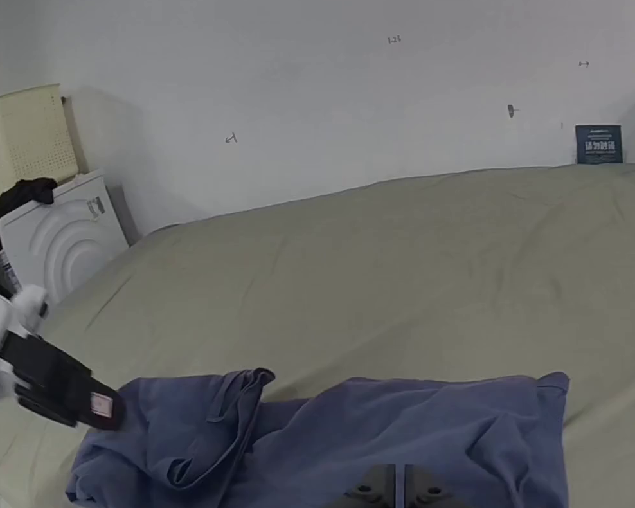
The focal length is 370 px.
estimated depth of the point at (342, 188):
1.279 m.
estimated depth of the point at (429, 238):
0.597 m.
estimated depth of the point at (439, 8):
0.955 m.
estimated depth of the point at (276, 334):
0.452 m.
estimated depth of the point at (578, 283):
0.361 m.
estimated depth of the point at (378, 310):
0.435 m.
